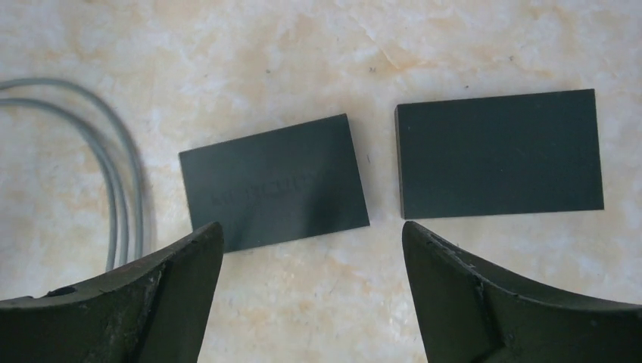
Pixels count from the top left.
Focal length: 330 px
(1) What depth does the camera see point x=443, y=83 at?
Solution: approximately 301 millimetres
(2) Checking: how far is point x=102, y=264 from point x=98, y=89?
Solution: approximately 181 millimetres
(3) how far away is point x=613, y=184 from point x=88, y=136
Solution: approximately 499 millimetres
